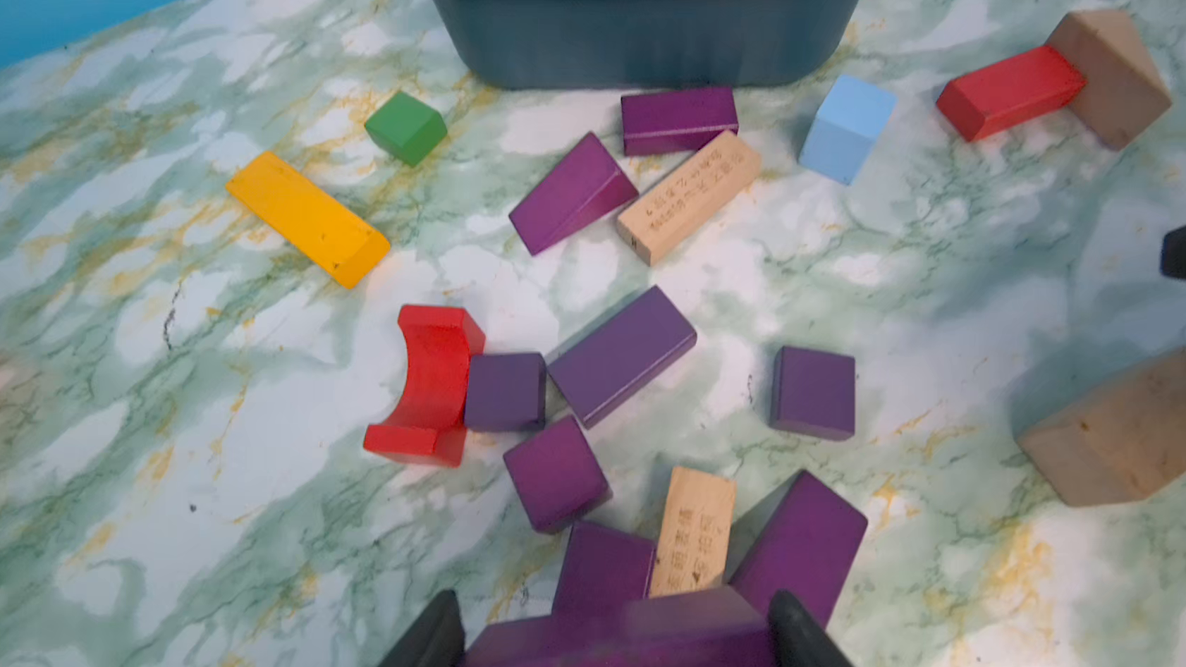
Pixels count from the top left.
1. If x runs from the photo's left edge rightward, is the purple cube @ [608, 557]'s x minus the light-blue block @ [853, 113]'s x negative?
Yes
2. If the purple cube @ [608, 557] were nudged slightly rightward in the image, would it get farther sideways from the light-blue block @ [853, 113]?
No
